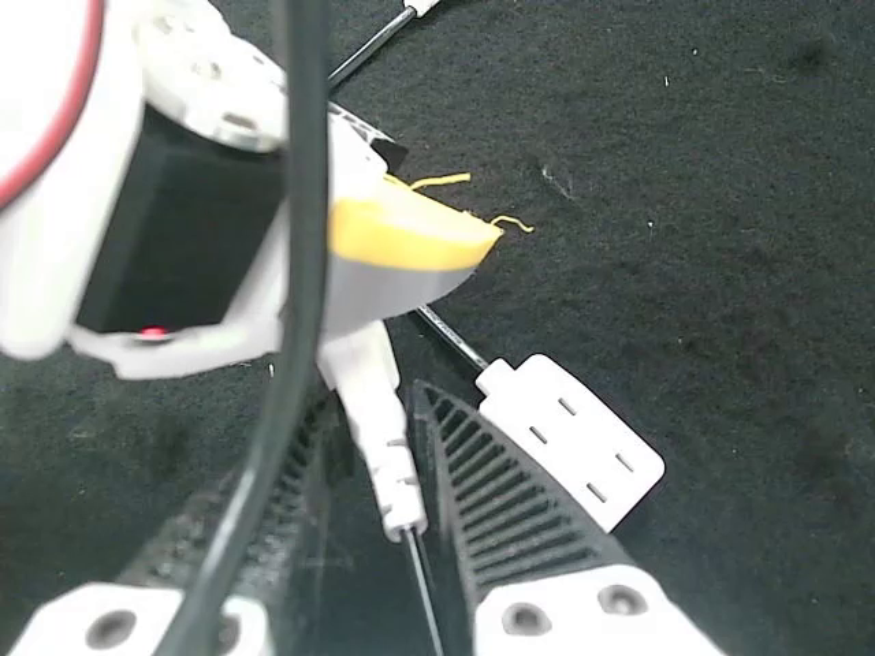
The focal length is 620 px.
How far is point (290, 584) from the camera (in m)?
0.079
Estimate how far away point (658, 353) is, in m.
0.203
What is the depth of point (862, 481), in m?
0.186
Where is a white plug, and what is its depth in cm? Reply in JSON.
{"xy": [386, 466], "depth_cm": 11.7}
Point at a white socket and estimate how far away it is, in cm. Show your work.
Location: (581, 438)
Endpoints: (493, 361), (639, 499)
Size in pixels = sqrt((639 - 493)**2 + (499 - 361)**2) = 201 px
Real size ~ 5.6 cm
Distance = focal length * real size / size in pixels = 620 * 5.6 / 201 = 17.3 cm
